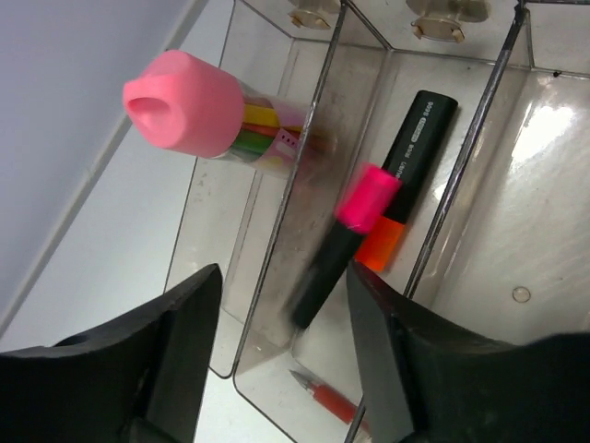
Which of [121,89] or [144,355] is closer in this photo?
[144,355]

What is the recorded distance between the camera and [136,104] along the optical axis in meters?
0.153

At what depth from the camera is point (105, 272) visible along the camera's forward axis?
1.359 feet

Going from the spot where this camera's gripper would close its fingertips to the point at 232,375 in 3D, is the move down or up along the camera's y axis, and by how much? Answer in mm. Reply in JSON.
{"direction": "down", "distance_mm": 72}

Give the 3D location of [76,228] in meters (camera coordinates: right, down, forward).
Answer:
(-0.281, 0.005, 0.460)

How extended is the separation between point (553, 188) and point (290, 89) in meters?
0.181

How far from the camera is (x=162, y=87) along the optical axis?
0.142 m

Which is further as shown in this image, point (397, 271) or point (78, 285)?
point (78, 285)

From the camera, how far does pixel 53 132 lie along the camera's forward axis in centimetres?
39.4

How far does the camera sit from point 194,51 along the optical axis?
33.4 centimetres

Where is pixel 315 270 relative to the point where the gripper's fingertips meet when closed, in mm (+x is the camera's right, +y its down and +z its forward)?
(17, 10, 78)

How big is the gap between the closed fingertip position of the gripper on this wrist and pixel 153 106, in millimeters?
87

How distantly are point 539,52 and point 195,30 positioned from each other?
28.4cm

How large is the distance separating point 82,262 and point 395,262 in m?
0.396

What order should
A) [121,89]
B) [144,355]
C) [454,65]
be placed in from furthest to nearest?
[121,89]
[454,65]
[144,355]

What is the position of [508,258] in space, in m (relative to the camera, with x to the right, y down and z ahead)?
(0.110, 0.018, 0.188)

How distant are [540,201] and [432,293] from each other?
0.073 metres

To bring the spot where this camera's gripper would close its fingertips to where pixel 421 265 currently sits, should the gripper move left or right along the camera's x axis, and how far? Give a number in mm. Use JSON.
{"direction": "right", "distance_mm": 59}

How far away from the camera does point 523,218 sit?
7.27 inches

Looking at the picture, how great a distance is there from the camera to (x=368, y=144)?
0.769 ft

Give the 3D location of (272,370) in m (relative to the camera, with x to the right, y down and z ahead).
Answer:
(-0.017, 0.102, 0.253)

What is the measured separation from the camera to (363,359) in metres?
0.115

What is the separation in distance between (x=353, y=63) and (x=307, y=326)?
16.5cm

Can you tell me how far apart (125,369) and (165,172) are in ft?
1.028

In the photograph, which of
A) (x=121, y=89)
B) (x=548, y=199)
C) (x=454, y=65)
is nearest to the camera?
(x=548, y=199)

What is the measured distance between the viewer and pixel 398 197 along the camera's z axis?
8.08 inches

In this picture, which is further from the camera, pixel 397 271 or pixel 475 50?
pixel 397 271
